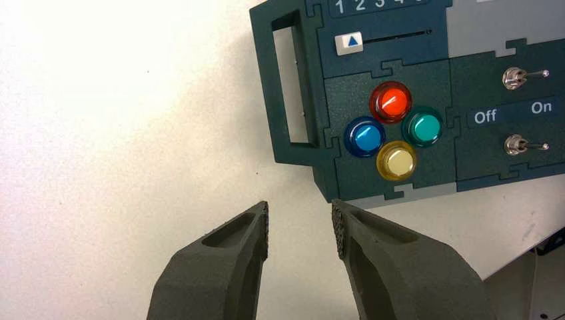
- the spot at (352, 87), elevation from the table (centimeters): 8.8
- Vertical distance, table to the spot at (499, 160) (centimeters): 8.7
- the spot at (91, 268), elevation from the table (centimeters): 0.0
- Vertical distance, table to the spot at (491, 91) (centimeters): 8.7
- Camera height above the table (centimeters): 31.3
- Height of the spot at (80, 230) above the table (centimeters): 0.0
